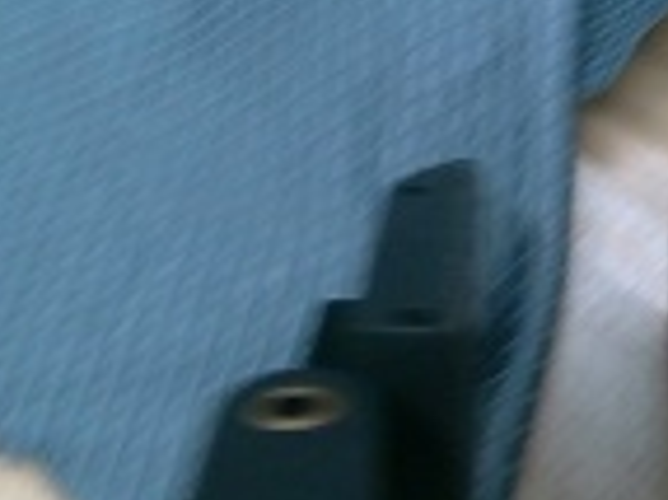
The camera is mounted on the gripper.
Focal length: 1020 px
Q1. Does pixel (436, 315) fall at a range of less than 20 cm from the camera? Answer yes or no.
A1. yes

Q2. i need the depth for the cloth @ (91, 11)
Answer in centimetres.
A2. 13.0 cm

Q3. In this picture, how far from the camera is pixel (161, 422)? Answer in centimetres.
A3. 9.7 cm

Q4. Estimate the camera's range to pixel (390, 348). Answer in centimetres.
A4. 7.2 cm

